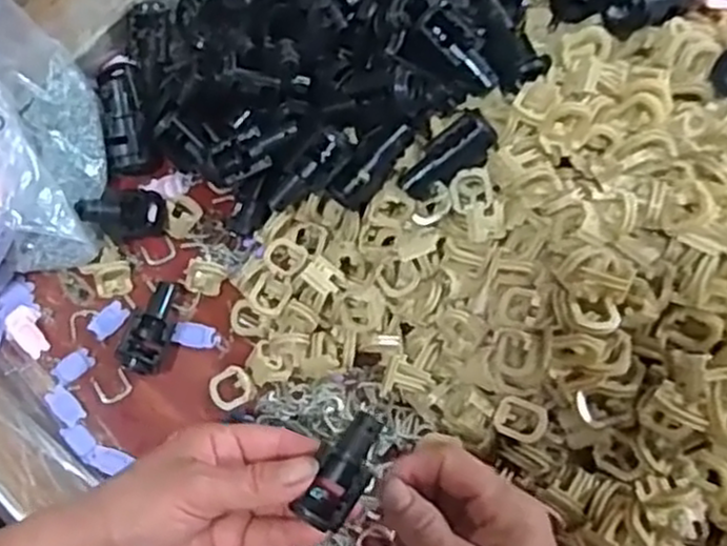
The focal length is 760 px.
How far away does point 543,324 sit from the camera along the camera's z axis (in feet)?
1.393

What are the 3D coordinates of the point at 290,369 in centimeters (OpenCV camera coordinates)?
(-4.4, 5.7, 44.0)

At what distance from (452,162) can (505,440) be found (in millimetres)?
156

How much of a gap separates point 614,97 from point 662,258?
0.094 metres

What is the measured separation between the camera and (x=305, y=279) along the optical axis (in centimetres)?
44.0

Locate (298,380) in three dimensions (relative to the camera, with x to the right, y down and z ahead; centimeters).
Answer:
(-4.0, 6.3, 44.1)

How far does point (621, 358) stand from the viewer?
0.428 meters

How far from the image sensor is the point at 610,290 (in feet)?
1.381

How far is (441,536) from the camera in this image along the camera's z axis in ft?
1.105

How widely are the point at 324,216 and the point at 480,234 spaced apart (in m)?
0.089

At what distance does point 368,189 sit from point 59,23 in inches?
8.39

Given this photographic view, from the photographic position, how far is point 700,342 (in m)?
0.432

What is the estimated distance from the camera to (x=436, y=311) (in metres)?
0.449

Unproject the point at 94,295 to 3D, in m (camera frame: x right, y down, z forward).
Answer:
(-0.161, 0.013, 0.431)

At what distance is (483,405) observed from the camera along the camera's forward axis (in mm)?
437

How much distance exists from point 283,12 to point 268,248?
13.7cm

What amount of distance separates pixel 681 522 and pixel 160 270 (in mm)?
301

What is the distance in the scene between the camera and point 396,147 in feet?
1.475
